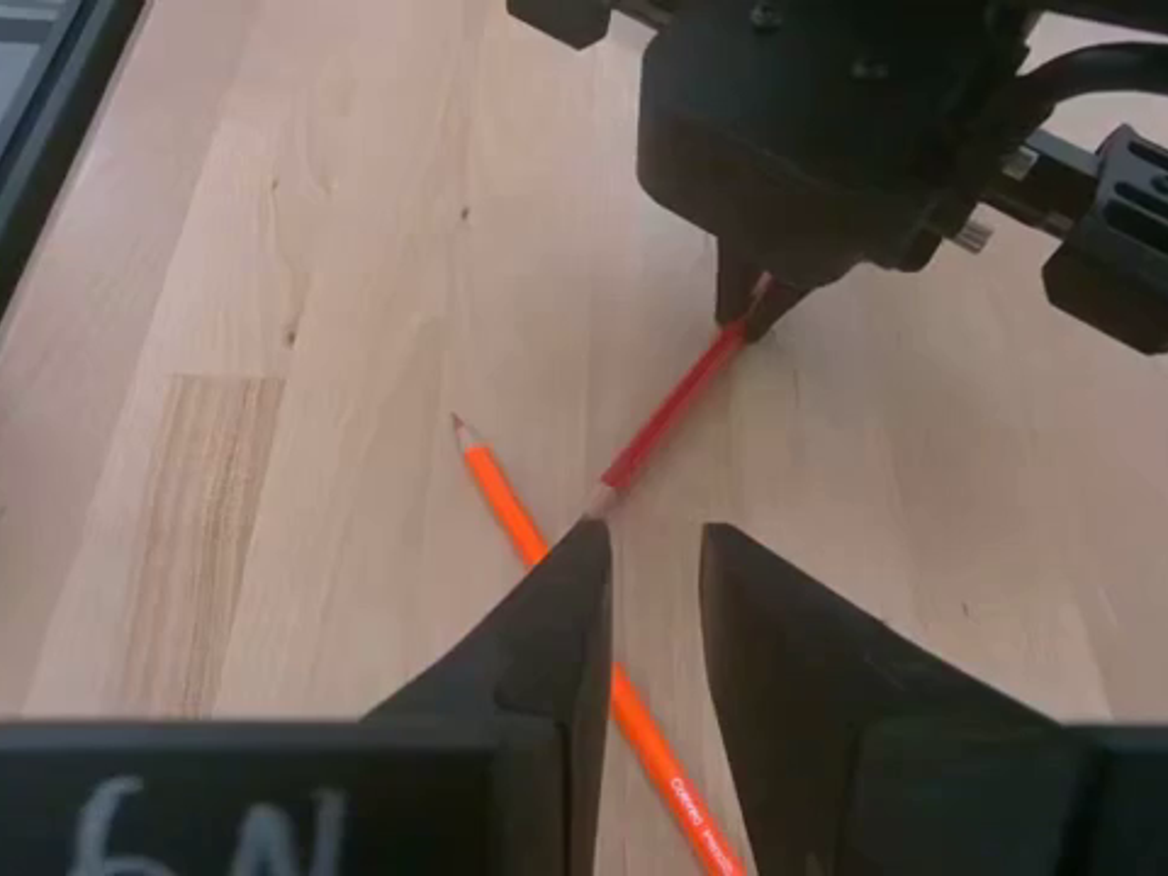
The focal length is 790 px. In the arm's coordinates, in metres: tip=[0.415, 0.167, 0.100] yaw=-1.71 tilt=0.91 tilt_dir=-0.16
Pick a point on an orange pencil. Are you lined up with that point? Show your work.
Orange pencil: at (636, 726)
Going straight down, the gripper lands at: (619, 726)
Offset right in the picture ≈ 0.004 m
Offset up in the picture ≈ 0.001 m
Picture right, in the arm's axes = (cos(yaw), sin(yaw)) = (cos(-1.71), sin(-1.71)) = (-0.139, -0.990)
Picture up, in the arm's axes = (-sin(yaw), cos(yaw)) = (0.990, -0.139)
Move = offset right * picture right + offset up * picture up = 0.004 * (-0.139, -0.990) + 0.001 * (0.990, -0.139) = (0.000, -0.004) m
Target = tip + move = (0.415, 0.167) + (0.000, -0.004) = (0.415, 0.163) m
Length of the move = sqrt(0.000^2 + (-0.004)^2) = 0.004 m
Lined up (within 0.02 m)? 0.004 < 0.02, so yes
